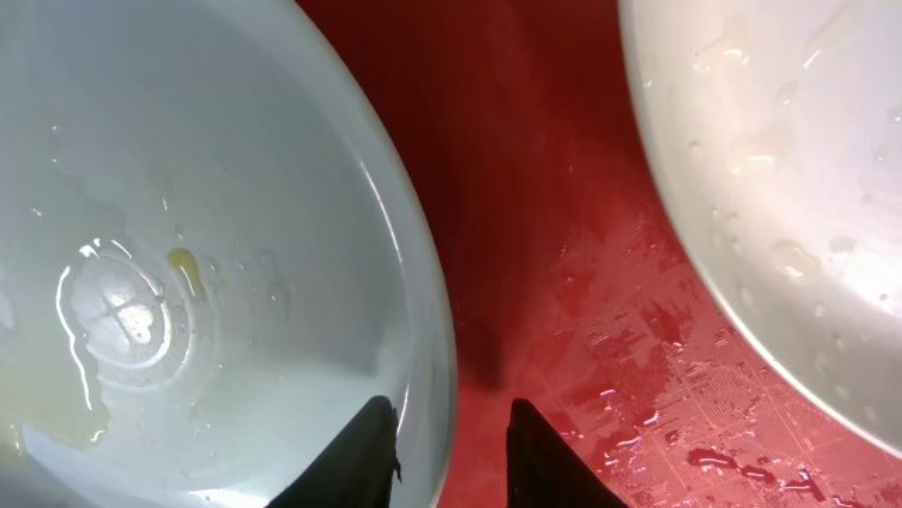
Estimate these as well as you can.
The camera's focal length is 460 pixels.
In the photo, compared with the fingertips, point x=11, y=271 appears higher.
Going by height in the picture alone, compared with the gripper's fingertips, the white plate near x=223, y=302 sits higher.
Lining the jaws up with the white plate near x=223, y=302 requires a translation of 56 mm to the left and 13 mm up.
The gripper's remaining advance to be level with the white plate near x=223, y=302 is 26 mm.
